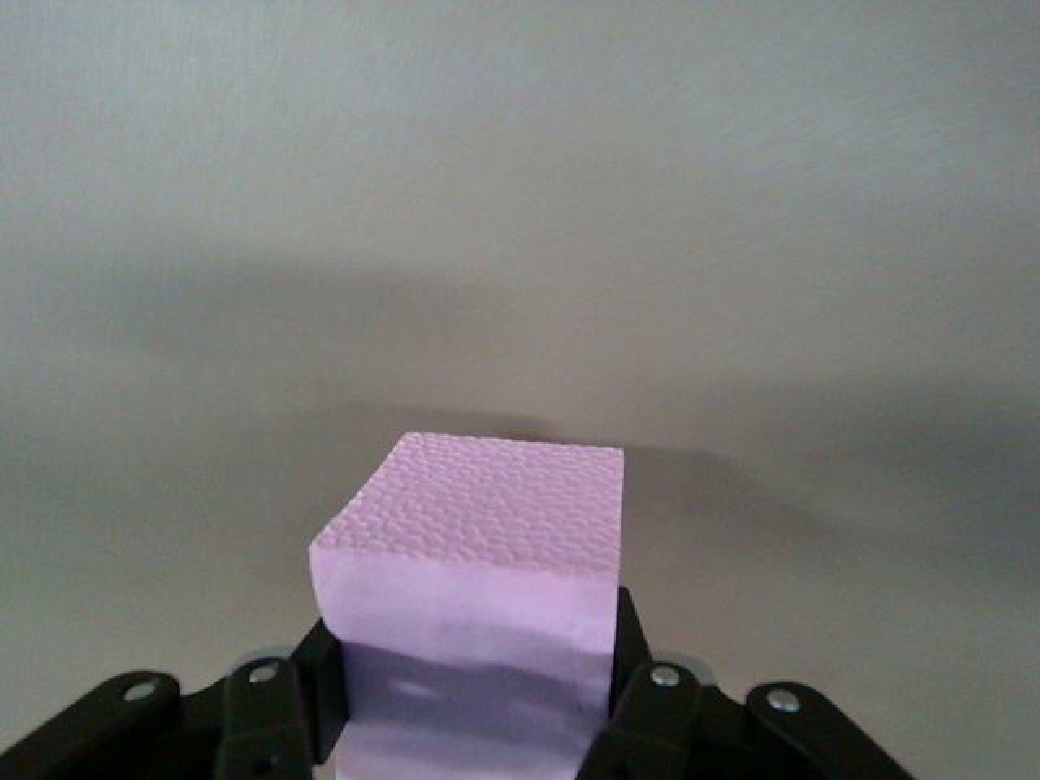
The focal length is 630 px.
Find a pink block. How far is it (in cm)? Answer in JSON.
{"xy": [463, 572], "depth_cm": 11.4}
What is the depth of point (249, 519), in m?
0.237
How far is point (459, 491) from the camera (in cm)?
14.0
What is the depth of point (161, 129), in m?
0.200
